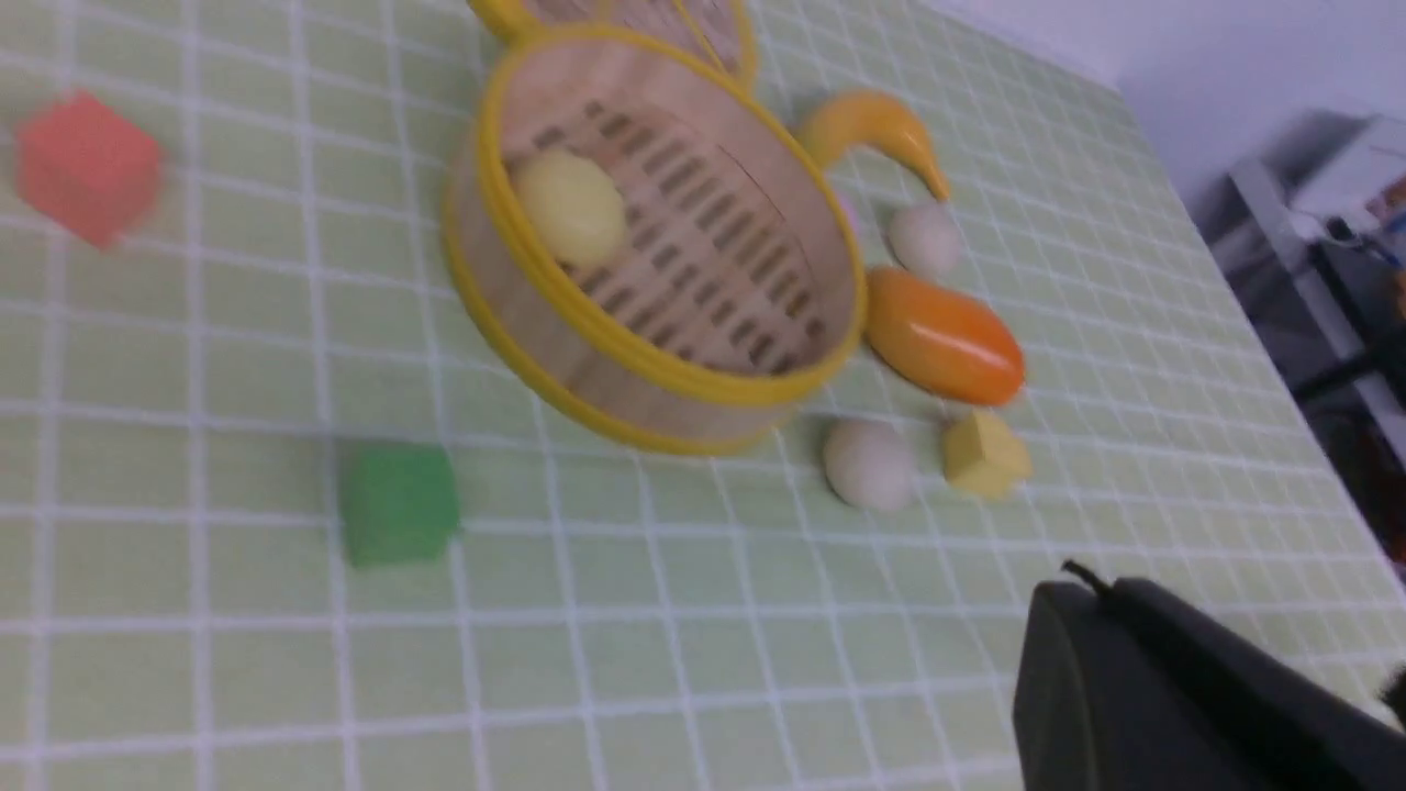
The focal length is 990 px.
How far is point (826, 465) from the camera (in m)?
0.559
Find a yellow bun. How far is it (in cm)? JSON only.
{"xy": [568, 196], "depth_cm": 47.8}
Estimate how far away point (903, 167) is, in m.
0.804
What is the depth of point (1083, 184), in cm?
101.1
